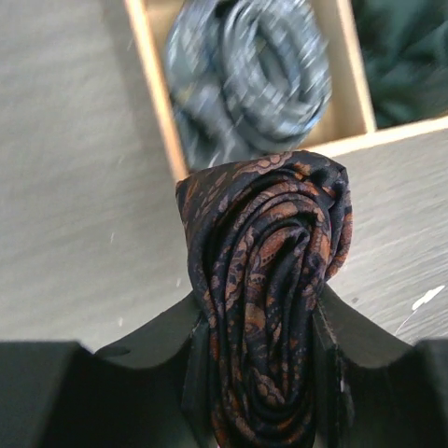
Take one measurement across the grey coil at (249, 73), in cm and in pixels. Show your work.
True span: about 8.8 cm
Endpoints: (169, 89), (326, 58)
Span in the image = sqrt((326 - 169)^2 + (89 - 58)^2) = 160 px
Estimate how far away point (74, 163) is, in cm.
24.7
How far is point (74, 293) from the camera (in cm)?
25.5
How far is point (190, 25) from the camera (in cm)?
20.4
